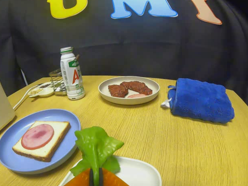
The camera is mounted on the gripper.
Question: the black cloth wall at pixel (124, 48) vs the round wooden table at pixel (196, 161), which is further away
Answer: the black cloth wall

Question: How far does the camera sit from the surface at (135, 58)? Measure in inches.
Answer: 27.3 inches

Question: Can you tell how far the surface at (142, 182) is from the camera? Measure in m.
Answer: 0.152 metres

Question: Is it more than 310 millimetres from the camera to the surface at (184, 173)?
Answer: no

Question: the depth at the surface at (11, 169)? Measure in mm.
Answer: 119 millimetres

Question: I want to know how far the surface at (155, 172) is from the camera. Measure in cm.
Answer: 16.2 centimetres

